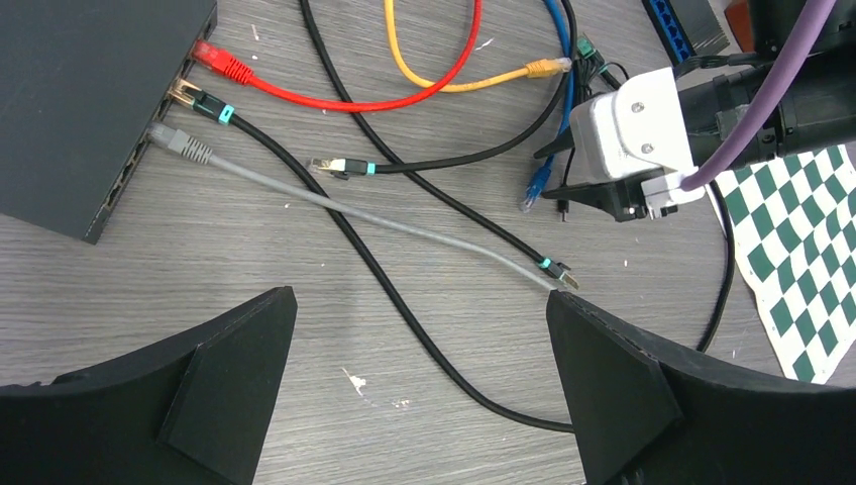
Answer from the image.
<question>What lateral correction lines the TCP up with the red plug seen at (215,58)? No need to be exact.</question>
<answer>The arm's lateral step to align the jaws with the red plug seen at (215,58) is 13 centimetres left.</answer>
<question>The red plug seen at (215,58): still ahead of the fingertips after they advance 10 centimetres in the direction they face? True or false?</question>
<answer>true</answer>
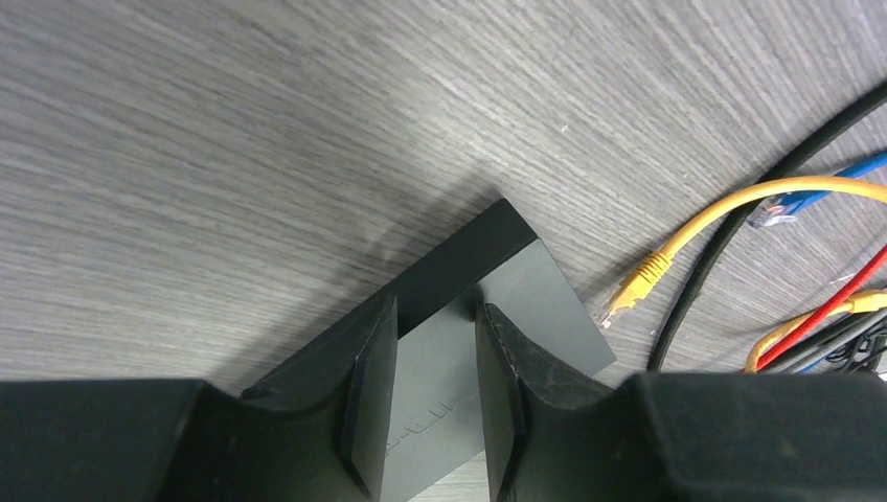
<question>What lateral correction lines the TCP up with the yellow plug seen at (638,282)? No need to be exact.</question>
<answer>The arm's lateral step to align the jaws with the yellow plug seen at (638,282) is 9 centimetres right.</answer>
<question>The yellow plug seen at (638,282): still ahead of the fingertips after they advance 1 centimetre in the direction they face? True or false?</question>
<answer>true</answer>
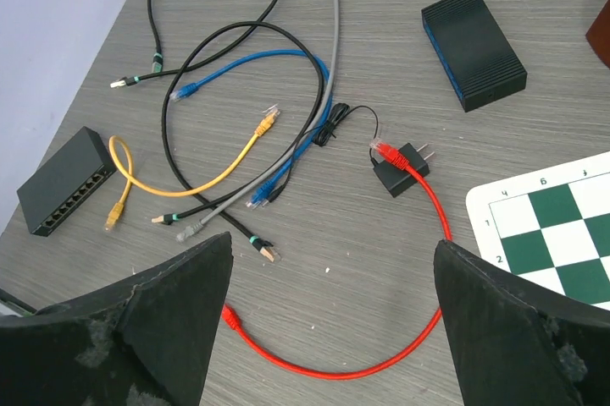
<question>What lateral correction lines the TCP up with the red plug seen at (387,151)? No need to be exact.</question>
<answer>The arm's lateral step to align the jaws with the red plug seen at (387,151) is 6 centimetres right.</answer>
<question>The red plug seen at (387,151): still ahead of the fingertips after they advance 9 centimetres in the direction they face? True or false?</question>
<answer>true</answer>
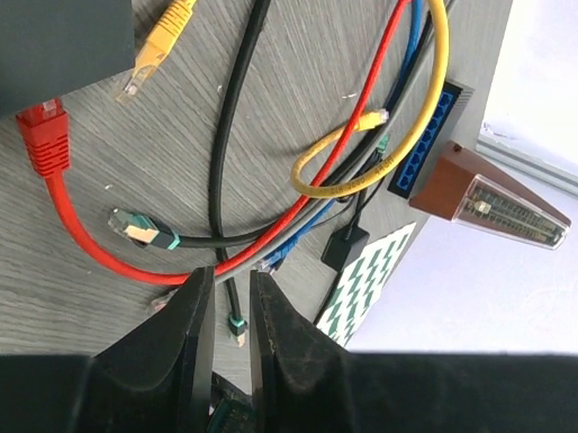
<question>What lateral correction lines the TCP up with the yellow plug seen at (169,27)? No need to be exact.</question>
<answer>The arm's lateral step to align the jaws with the yellow plug seen at (169,27) is 2 centimetres left.</answer>
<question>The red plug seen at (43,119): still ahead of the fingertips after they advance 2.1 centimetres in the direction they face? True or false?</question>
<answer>true</answer>
